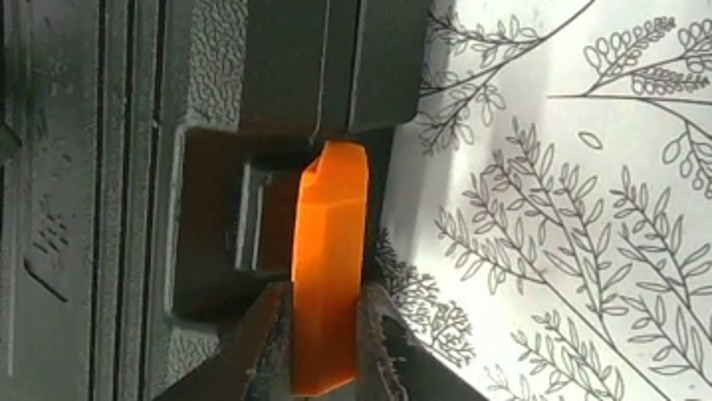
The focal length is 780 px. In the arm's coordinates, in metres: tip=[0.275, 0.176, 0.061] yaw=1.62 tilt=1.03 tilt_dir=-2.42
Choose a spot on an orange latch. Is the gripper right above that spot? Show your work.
Orange latch: at (328, 259)
Going straight down, the gripper lands at: (492, 257)
Offset right in the picture: about 0.009 m (measured parallel to the ground, though from here the point appears left of the landing spot)
Offset up in the picture: about 0.011 m
Picture right, in the arm's axes = (cos(yaw), sin(yaw)) = (cos(1.62), sin(1.62)) = (-0.049, 0.999)
Picture up, in the arm's axes = (-sin(yaw), cos(yaw)) = (-0.999, -0.049)
Move = offset right * picture right + offset up * picture up = 0.009 * (-0.049, 0.999) + 0.011 * (-0.999, -0.049) = (-0.011, 0.008) m
New position = tip + move = (0.275, 0.176) + (-0.011, 0.008) = (0.264, 0.184) m
Length of the move = sqrt((-0.011)^2 + 0.008^2) = 0.014 m
Lined up (within 0.02 m)? 0.014 < 0.02, so yes
